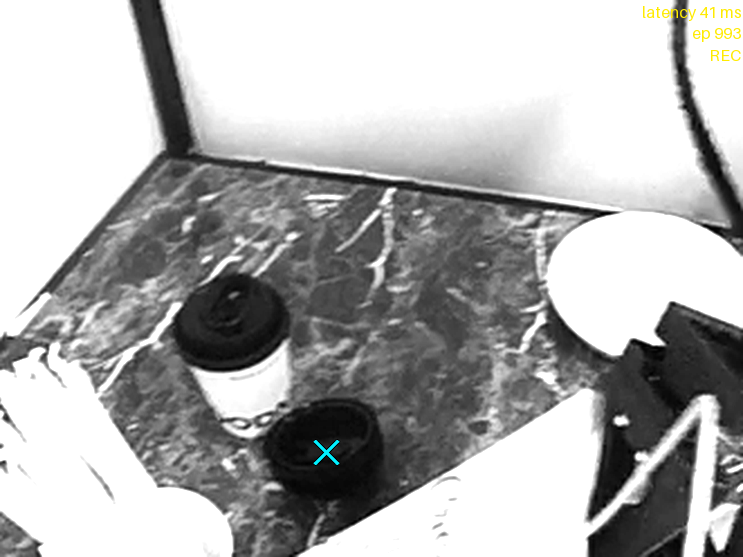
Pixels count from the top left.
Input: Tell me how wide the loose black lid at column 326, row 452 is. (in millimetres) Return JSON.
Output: {"result_mm": 88}
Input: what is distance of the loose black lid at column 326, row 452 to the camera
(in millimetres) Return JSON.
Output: {"result_mm": 568}
